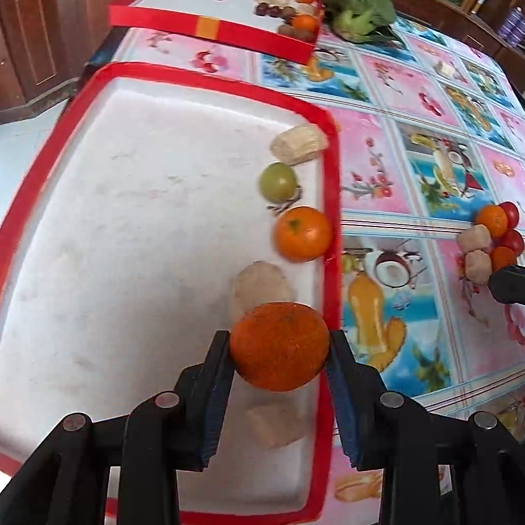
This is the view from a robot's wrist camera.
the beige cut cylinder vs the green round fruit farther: green round fruit
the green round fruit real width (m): 0.028
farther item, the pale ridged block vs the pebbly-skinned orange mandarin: pale ridged block
